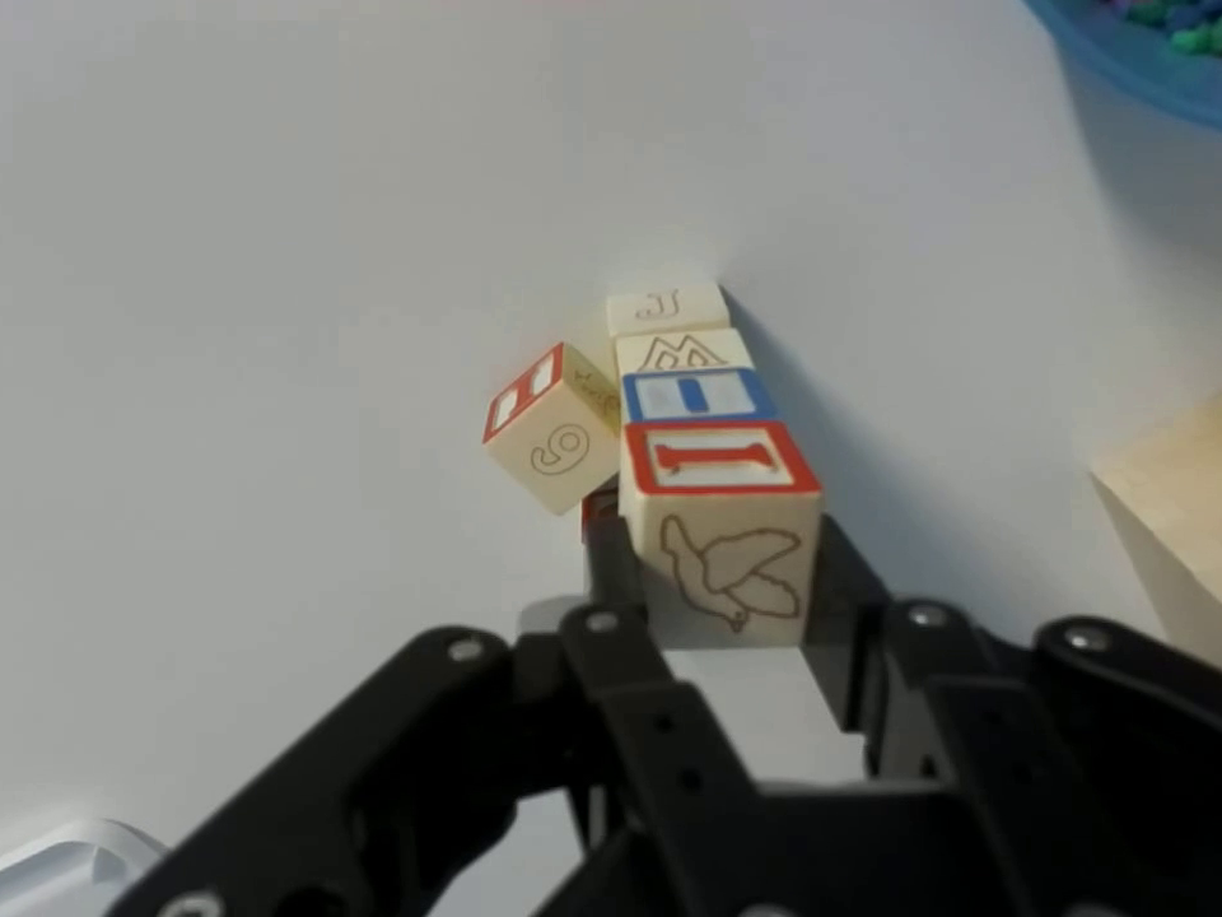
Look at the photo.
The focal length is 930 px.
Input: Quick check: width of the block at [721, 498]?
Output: ~3 cm.
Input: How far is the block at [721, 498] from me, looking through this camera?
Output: ~15 cm.
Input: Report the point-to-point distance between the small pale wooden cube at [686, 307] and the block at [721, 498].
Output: ~10 cm.
